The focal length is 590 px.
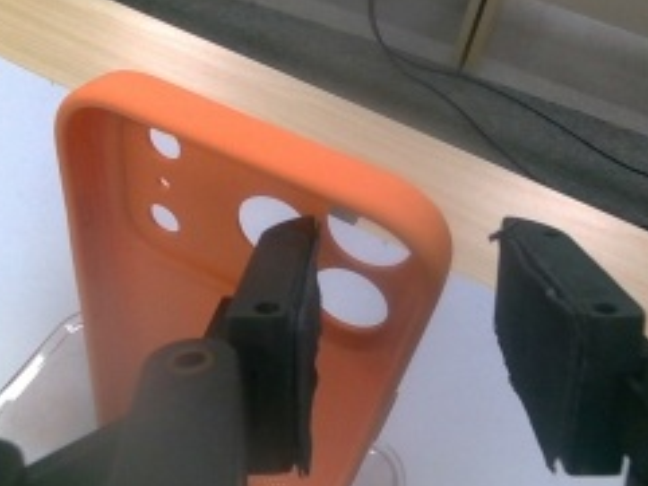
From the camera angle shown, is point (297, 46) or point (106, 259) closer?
point (106, 259)

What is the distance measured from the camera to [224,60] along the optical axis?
1.238 feet

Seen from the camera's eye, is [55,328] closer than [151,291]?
No

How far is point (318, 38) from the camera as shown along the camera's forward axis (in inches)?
60.61

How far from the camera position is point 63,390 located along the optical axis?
0.222 metres

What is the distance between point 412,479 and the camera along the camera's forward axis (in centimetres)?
21.4

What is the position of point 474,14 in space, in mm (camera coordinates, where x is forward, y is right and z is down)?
(1338, 355, -537)

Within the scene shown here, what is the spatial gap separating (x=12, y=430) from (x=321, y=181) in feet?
0.583

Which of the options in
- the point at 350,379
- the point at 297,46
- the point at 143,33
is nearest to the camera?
the point at 350,379

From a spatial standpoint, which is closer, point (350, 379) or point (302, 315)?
point (302, 315)

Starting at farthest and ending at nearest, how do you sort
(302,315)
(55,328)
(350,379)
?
(55,328), (350,379), (302,315)

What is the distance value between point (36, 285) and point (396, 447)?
0.159m

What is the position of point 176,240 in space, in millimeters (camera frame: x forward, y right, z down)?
(119, -29, -1)

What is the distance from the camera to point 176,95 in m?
0.101

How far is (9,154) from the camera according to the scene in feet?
0.935

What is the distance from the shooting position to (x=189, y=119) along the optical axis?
98 millimetres

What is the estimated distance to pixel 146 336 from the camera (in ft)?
0.471

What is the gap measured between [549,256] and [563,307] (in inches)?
0.56

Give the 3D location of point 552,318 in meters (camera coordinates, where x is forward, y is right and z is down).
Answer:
(0.076, 0.030, 0.010)

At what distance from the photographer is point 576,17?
4.199ft

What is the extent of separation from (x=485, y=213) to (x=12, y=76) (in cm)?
26.8

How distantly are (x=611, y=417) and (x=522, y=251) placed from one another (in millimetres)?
27

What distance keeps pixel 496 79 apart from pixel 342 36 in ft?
1.387
